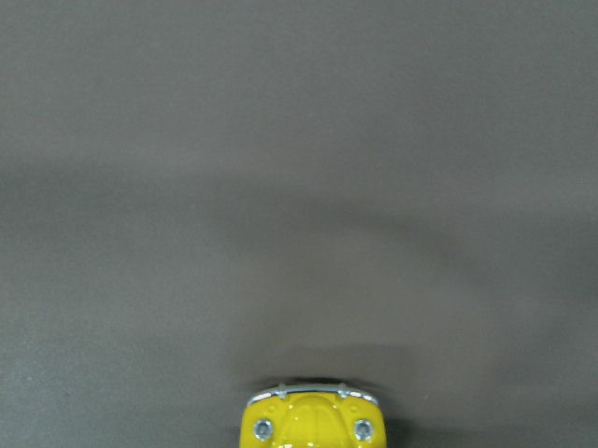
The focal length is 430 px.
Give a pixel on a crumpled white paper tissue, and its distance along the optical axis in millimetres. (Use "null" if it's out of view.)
null
How far does the camera sit from the yellow car (millimetres)? (Use "null" if it's out of view.)
132
Depth of point column 295, row 371 from the viewer (millimetres)?
151
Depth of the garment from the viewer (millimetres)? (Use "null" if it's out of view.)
null
